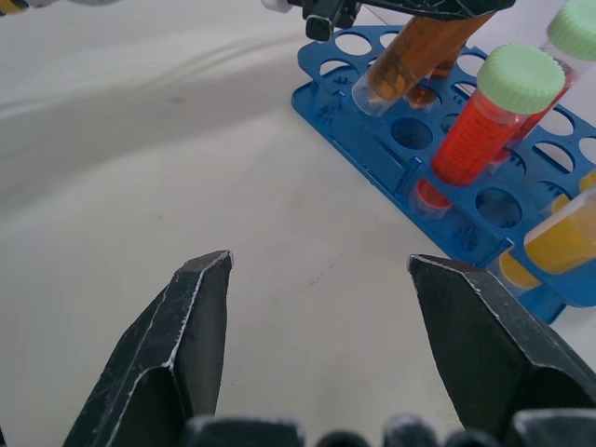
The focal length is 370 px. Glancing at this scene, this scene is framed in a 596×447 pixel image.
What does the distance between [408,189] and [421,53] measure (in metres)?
0.086

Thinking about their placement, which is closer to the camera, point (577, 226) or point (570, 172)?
point (577, 226)

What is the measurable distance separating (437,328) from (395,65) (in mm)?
182

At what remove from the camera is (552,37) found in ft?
0.627

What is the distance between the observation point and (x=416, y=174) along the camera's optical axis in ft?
0.774

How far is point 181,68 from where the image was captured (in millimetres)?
323

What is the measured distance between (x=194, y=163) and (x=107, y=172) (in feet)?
0.197

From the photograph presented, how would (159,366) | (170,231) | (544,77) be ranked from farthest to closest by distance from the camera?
(170,231), (544,77), (159,366)

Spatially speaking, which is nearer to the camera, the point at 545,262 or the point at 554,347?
the point at 554,347

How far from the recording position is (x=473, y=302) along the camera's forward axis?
7.2 centimetres

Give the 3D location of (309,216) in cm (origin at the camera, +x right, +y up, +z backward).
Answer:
(1.2, 0.5, -26.1)

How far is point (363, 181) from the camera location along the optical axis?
0.283 meters

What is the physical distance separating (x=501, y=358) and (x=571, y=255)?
0.155 meters

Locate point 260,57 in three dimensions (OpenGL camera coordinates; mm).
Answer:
(-31, 156, -343)

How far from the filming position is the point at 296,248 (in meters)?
0.246

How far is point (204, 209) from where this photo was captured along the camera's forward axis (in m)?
0.252

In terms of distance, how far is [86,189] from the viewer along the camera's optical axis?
250mm

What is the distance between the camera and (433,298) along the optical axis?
9.0 centimetres

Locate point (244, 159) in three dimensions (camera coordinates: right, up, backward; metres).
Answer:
(-0.037, 0.048, -0.280)

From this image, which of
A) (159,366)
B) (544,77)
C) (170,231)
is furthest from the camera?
(170,231)

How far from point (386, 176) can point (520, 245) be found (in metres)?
0.095

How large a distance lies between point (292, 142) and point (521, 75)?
17.0 cm

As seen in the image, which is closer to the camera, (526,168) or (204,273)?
(204,273)
